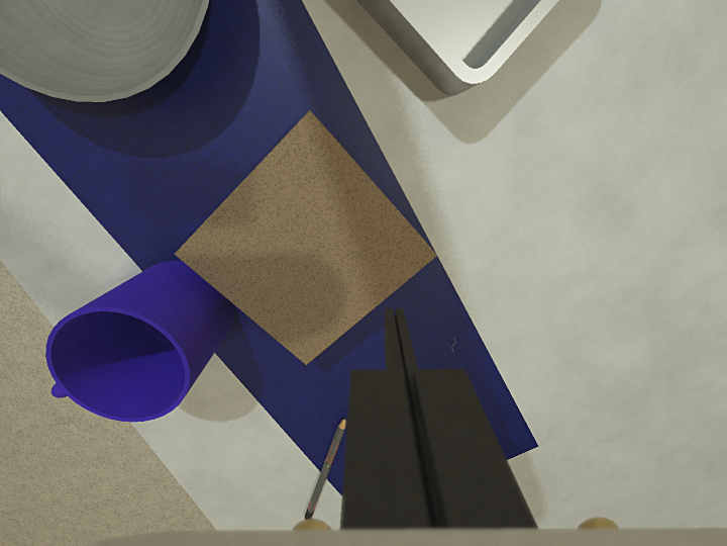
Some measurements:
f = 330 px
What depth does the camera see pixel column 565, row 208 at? 10.3 inches
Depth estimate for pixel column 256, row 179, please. 8.1 inches
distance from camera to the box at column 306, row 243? 8.7 inches
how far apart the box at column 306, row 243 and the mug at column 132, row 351 6.6 inches
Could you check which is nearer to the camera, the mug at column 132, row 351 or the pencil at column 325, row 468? The mug
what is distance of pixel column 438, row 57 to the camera 7.3 inches
